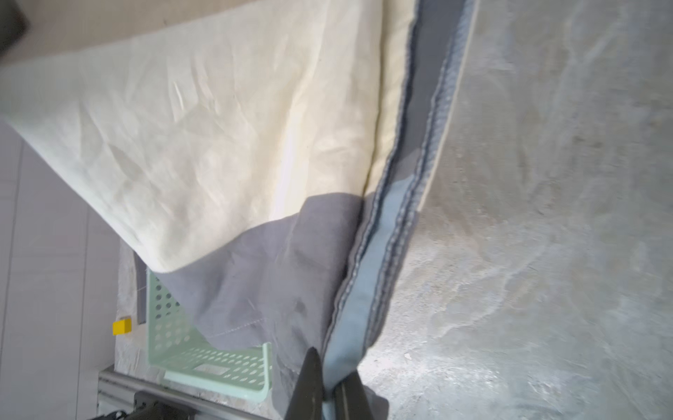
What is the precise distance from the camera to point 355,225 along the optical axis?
9.7 centimetres

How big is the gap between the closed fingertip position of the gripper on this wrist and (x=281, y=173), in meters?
0.10

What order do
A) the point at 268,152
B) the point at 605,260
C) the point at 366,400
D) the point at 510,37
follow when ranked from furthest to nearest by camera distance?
the point at 510,37, the point at 605,260, the point at 268,152, the point at 366,400

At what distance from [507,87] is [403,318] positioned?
0.25 metres

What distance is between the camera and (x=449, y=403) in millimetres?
240

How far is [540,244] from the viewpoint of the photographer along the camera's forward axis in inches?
8.52

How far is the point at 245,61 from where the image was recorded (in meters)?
0.14

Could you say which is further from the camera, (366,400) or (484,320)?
(484,320)

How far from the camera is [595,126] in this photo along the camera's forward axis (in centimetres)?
20.5

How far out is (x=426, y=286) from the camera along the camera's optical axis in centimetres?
26.0

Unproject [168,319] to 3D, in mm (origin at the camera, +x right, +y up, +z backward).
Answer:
(-273, -161, -403)

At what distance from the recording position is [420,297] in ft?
0.86

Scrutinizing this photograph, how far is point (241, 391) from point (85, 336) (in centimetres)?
65.0

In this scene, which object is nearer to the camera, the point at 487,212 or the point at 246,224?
the point at 246,224

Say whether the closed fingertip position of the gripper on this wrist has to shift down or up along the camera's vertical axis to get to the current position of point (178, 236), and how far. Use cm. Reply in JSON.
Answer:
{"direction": "up", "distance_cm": 4.0}

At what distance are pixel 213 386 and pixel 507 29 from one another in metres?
0.50

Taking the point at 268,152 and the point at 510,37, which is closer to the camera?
the point at 268,152

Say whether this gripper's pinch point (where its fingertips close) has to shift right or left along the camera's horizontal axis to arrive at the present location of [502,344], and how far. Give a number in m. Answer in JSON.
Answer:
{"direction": "right", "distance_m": 0.165}

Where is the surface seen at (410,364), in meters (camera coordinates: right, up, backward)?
(0.091, -0.151, -0.261)

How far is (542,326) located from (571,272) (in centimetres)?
5.1

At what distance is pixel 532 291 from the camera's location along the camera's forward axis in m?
0.22

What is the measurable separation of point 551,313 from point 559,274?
33 millimetres

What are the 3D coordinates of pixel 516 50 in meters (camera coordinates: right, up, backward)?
(0.191, 0.159, -0.239)

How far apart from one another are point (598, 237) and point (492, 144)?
11.3 cm

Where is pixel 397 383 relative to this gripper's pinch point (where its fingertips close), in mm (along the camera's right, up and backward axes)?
(78, -123, -170)

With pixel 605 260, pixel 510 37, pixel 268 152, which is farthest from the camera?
pixel 510 37

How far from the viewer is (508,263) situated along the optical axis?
0.744ft
